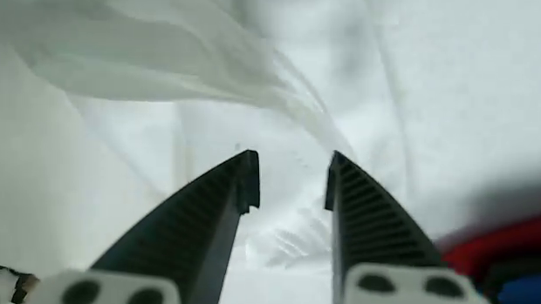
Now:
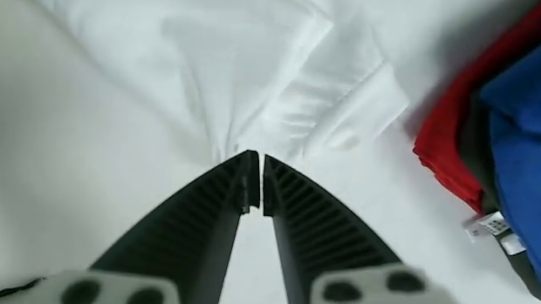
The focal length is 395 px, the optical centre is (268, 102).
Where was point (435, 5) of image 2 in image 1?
[487, 162]
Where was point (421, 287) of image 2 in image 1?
on the gripper
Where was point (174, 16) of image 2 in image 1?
[187, 84]
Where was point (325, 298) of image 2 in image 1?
on the gripper
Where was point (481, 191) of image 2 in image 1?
out of view
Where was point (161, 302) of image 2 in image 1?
on the gripper
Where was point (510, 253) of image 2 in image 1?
out of view
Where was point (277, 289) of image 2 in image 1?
out of view
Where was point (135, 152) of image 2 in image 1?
[112, 192]
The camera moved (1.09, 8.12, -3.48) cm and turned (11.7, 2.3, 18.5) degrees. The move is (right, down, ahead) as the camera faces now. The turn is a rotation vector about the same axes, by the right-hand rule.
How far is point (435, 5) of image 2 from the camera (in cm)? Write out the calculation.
Match in image 1: (487, 162)
Lens distortion: small
Without the rotation = (487, 162) rotated by (-11.7, -2.3, -18.5) degrees = (495, 172)
Parallax in y = 172 - 5 = 167 px
Pixels from centre = 172 - 102 = 70 px
Depth = (focal length × move down - pixels from centre × move ahead) / parallax = (395 × 8.12 - 70 × (-3.48)) / 167 = (3207.4 - (-243.6)) / 167 = 3451 / 167 = 20.7 cm
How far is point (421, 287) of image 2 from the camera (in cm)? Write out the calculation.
Match in image 1: it moves with the camera, so can't triangulate
Depth by eye ≈ 7.5 cm
